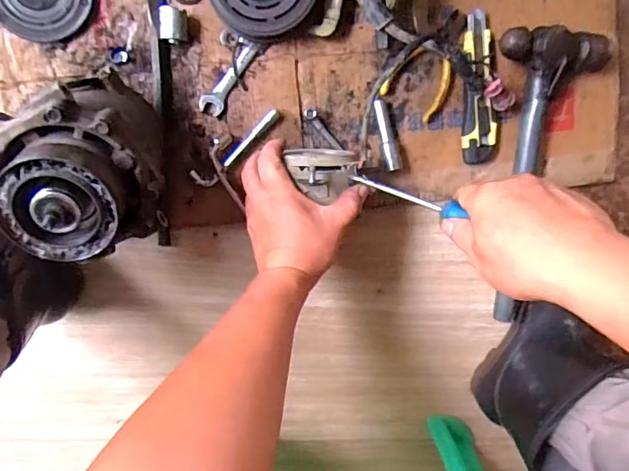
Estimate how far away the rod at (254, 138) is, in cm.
54.6
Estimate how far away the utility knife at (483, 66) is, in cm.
55.0
